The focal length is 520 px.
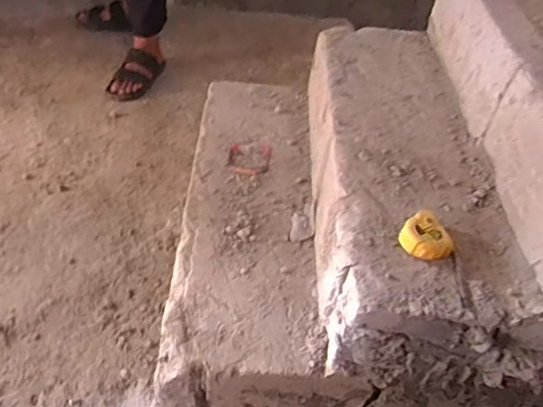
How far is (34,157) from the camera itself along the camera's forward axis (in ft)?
4.42

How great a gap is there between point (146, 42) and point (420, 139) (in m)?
1.05

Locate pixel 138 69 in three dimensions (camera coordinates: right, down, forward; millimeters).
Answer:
(-403, -405, 1580)

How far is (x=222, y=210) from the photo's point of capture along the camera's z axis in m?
1.00

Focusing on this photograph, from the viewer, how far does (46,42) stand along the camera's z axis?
1765mm

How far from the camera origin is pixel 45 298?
1.02 meters

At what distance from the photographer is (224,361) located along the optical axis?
78.0 cm

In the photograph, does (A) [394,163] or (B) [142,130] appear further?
(B) [142,130]

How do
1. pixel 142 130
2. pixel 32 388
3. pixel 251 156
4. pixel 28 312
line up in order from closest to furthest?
pixel 32 388 < pixel 28 312 < pixel 251 156 < pixel 142 130

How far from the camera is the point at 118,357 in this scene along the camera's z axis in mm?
957

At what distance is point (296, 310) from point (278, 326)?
46mm

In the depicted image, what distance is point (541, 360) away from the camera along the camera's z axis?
2.379ft

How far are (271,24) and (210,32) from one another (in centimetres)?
23.9

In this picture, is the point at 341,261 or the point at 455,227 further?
the point at 455,227

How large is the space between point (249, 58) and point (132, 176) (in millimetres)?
697

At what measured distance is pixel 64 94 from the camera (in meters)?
1.55

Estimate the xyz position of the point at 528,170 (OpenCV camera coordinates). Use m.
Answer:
(0.369, -0.047, 0.758)

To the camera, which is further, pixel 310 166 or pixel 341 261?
pixel 310 166

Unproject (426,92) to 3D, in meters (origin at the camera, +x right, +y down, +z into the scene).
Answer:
(0.305, -0.217, 1.039)

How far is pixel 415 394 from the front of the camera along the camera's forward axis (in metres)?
0.82

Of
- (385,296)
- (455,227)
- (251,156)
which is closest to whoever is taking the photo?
(385,296)

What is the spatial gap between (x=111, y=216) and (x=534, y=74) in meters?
0.91

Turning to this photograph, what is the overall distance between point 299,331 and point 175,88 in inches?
40.53
